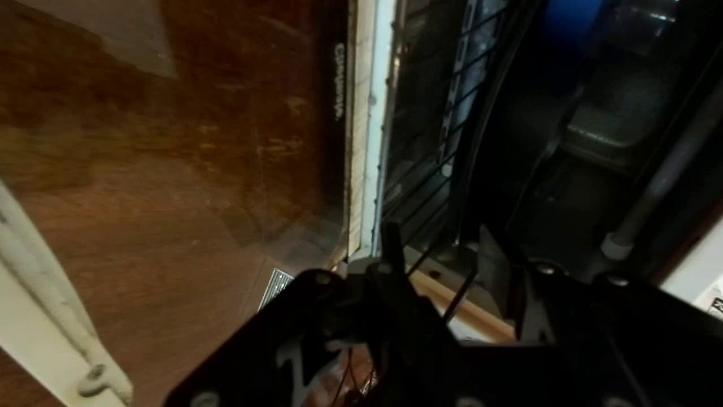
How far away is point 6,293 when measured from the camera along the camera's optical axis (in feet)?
0.347

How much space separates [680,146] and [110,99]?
0.940 ft

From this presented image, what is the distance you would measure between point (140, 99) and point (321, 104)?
4.03 inches

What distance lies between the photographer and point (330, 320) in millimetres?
115

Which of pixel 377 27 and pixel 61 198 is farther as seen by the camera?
pixel 377 27

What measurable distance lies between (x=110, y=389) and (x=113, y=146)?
89 mm

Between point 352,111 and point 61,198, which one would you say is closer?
point 61,198

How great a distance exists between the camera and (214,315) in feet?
0.821

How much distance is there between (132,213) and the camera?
0.566 feet

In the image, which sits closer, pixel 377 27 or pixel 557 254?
pixel 377 27

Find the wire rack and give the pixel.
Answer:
(432, 175)

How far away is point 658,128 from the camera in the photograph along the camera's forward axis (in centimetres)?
34.8

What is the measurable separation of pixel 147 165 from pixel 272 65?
0.071m

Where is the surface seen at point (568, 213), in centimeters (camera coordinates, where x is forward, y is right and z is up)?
(33.0, 16.2, -0.7)

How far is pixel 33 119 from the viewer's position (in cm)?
12.7

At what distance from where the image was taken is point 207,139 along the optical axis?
182 mm

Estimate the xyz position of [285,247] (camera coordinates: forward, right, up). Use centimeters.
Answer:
(27.5, -5.3, -2.8)

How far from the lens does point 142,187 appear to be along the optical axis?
0.555 ft
